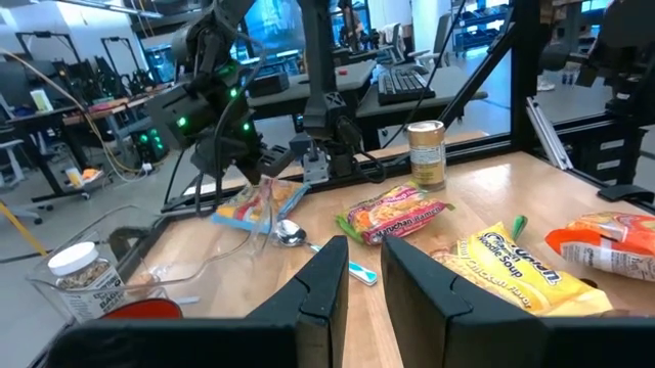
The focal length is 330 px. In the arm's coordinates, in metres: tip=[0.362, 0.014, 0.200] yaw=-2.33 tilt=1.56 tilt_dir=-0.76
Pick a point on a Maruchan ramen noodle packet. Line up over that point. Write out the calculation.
Maruchan ramen noodle packet: at (606, 241)
Going straight down, the gripper lands: below the picture
Error right in the picture ≈ 0.217 m
Error up in the picture ≈ 0.168 m
Picture right, in the arm's axes = (cos(yaw), sin(yaw)) = (cos(-2.33), sin(-2.33)) = (-0.688, -0.725)
Picture up, in the arm's axes = (-sin(yaw), cos(yaw)) = (0.725, -0.688)
Move = error right × picture right + error up × picture up = 0.217 × (-0.688, -0.725) + 0.168 × (0.725, -0.688) = (-0.027, -0.273) m
New position = tip + move = (0.362, 0.014) + (-0.027, -0.273) = (0.335, -0.259) m
Distance to move = √((-0.027)² + (-0.273)²) = 0.274 m
Already lined up (within 0.02 m)? 0.274 ≥ 0.02, so no
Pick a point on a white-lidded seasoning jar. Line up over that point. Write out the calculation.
White-lidded seasoning jar: at (85, 271)
Going straight down, the gripper lands: below the picture
Error right in the picture ≈ -0.304 m
Error up in the picture ≈ 0.205 m
Picture right, in the arm's axes = (cos(yaw), sin(yaw)) = (cos(-2.33), sin(-2.33)) = (-0.688, -0.725)
Picture up, in the arm's axes = (-sin(yaw), cos(yaw)) = (0.725, -0.688)
Move = error right × picture right + error up × picture up = -0.304 × (-0.688, -0.725) + 0.205 × (0.725, -0.688) = (0.358, 0.079) m
New position = tip + move = (0.362, 0.014) + (0.358, 0.079) = (0.720, 0.093) m
Distance to move = √(0.358² + 0.079²) = 0.367 m
Already lined up (within 0.02 m)? 0.367 ≥ 0.02, so no
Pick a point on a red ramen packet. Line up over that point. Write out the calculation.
Red ramen packet: at (394, 214)
Going straight down, the gripper lands: below the picture
Error right in the picture ≈ 0.046 m
Error up in the picture ≈ 0.314 m
Picture right, in the arm's axes = (cos(yaw), sin(yaw)) = (cos(-2.33), sin(-2.33)) = (-0.688, -0.725)
Picture up, in the arm's axes = (-sin(yaw), cos(yaw)) = (0.725, -0.688)
Move = error right × picture right + error up × picture up = 0.046 × (-0.688, -0.725) + 0.314 × (0.725, -0.688) = (0.196, -0.249) m
New position = tip + move = (0.362, 0.014) + (0.196, -0.249) = (0.558, -0.235) m
Distance to move = √(0.196² + (-0.249)²) = 0.317 m
Already lined up (within 0.02 m)? 0.317 ≥ 0.02, so no
